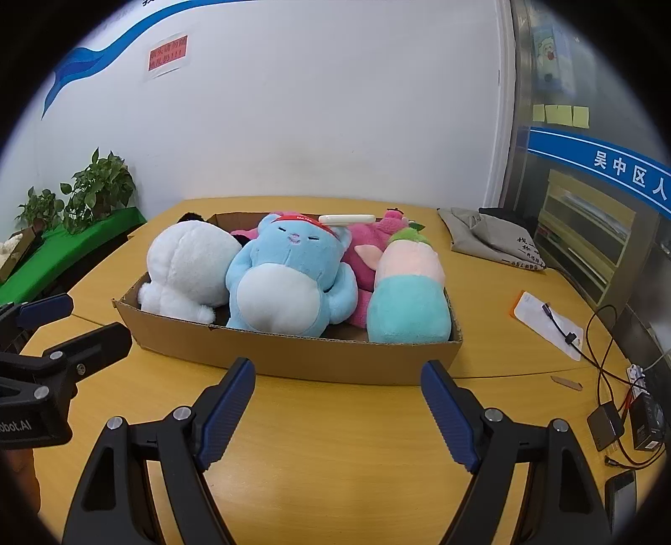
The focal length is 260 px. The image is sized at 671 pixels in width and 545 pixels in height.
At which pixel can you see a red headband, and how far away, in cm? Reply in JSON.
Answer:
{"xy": [305, 219], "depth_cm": 32.2}

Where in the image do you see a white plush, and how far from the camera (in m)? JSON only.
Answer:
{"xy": [189, 264], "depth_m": 0.296}

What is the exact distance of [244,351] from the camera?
10.48 inches

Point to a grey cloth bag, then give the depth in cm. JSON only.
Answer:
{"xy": [491, 239], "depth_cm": 60.3}

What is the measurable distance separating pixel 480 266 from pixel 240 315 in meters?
0.542

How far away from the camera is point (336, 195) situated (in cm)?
94.4

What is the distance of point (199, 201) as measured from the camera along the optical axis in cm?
93.1

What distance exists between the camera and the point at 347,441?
234 millimetres

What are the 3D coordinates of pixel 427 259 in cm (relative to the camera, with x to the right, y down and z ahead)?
(11.2, -3.7, 30.3)

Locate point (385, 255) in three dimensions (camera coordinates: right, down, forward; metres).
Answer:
(0.064, -0.044, 0.335)

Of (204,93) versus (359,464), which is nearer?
(359,464)

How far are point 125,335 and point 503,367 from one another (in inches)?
16.45

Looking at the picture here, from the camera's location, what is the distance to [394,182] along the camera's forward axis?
0.897m

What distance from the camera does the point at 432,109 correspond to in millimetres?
717

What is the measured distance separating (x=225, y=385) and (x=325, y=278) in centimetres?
23.5

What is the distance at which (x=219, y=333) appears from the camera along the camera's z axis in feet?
0.824

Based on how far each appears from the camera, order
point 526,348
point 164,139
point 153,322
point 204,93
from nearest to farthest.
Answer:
point 153,322 < point 526,348 < point 204,93 < point 164,139

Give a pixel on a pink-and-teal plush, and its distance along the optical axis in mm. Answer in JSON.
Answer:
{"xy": [407, 294], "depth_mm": 269}

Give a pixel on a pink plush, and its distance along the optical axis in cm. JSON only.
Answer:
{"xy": [369, 239], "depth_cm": 37.8}

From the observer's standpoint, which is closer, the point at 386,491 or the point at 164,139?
the point at 386,491

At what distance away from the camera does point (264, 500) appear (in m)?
0.174

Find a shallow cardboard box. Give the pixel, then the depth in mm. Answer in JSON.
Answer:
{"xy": [294, 356], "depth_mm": 264}

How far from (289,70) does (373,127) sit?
38.1cm
